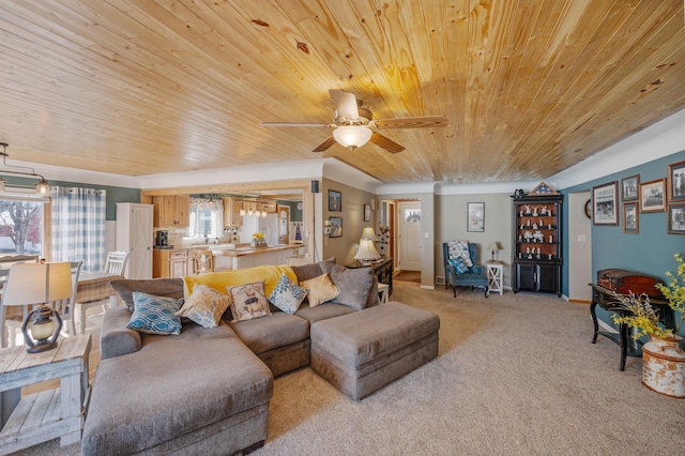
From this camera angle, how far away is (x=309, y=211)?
4773 mm

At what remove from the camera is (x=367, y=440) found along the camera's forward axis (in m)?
1.91

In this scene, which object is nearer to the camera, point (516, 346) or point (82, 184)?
point (516, 346)

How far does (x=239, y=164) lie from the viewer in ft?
16.0

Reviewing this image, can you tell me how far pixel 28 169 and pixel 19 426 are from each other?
193 inches

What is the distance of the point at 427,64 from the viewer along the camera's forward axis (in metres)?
1.77

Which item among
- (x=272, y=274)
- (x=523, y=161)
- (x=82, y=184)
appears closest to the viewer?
(x=272, y=274)

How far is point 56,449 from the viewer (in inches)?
70.4

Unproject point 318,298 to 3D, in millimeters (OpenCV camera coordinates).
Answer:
(-271, 788, 3314)

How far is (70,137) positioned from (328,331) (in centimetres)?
363

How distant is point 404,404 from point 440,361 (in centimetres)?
89

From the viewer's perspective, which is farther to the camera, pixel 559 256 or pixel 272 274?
pixel 559 256

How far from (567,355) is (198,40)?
4304 mm

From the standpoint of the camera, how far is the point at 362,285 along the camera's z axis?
133 inches

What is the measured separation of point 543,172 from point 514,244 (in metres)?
1.59

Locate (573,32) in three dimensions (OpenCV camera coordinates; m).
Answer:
(1.15, -0.97, 1.47)

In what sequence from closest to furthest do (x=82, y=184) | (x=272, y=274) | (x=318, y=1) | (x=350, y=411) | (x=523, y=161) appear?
1. (x=318, y=1)
2. (x=350, y=411)
3. (x=272, y=274)
4. (x=523, y=161)
5. (x=82, y=184)

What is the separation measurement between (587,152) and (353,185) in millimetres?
3652

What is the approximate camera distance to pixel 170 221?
21.6 feet

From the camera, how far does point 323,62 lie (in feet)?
5.76

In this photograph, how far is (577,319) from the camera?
441cm

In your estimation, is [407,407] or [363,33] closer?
[363,33]

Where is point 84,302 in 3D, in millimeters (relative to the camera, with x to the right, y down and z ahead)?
(-3058, 880, 3488)
